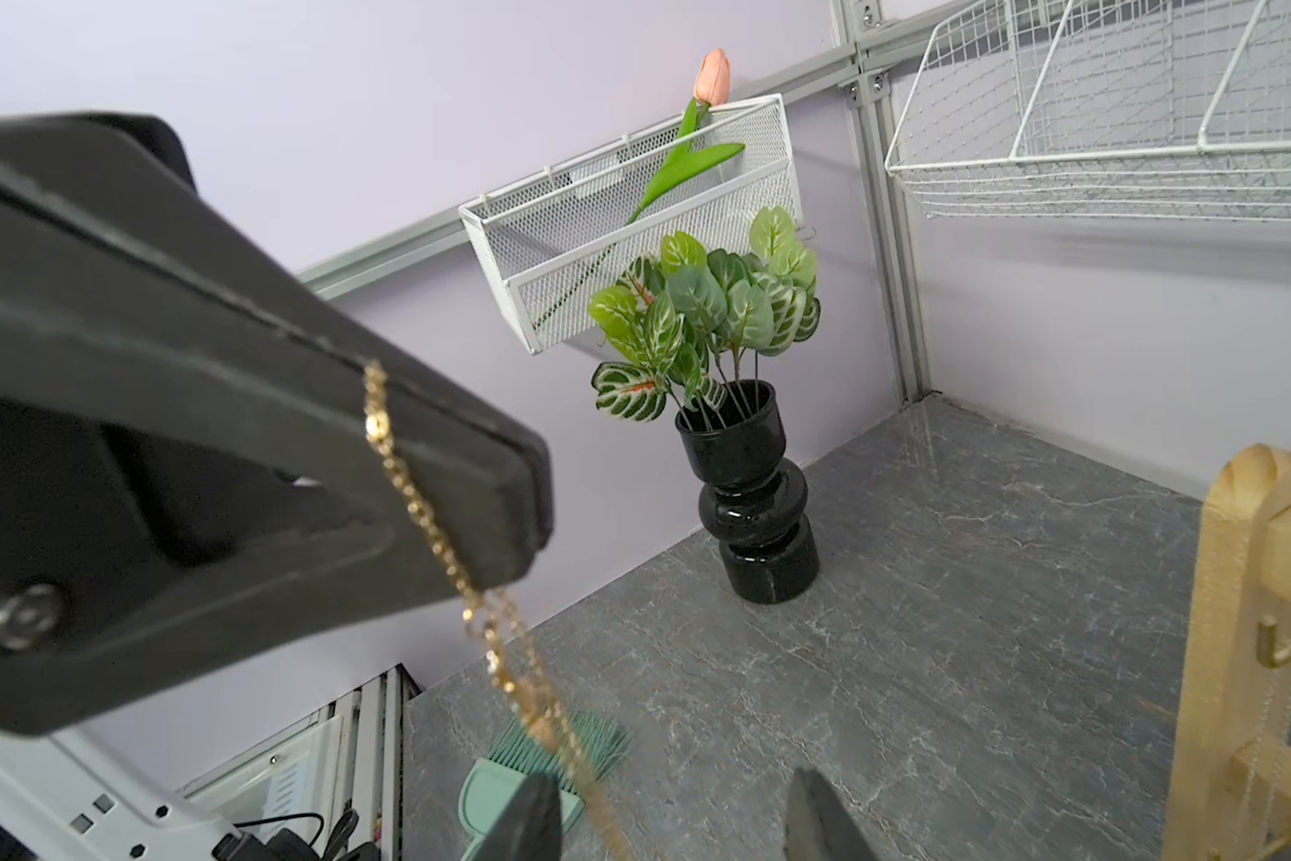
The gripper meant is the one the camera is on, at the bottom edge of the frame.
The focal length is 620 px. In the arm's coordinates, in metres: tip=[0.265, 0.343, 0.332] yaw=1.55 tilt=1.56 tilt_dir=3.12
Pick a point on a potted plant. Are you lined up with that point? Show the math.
Potted plant: at (710, 306)
Where the gripper would land, going straight down: (670, 812)
Error right in the picture ≈ 0.018 m
Error up in the picture ≈ 0.426 m
Picture right, in the arm's axes = (cos(yaw), sin(yaw)) = (cos(1.55), sin(1.55)) = (0.021, 1.000)
Picture up, in the arm's axes = (-sin(yaw), cos(yaw)) = (-1.000, 0.021)
Move = error right * picture right + error up * picture up = 0.018 * (0.021, 1.000) + 0.426 * (-1.000, 0.021) = (-0.426, 0.027) m
New position = tip + move = (0.265, 0.343) + (-0.426, 0.027) = (-0.161, 0.370) m
Length of the move = sqrt((-0.426)^2 + 0.027^2) = 0.427 m
Lined up (within 0.02 m)? 0.427 >= 0.02, so no
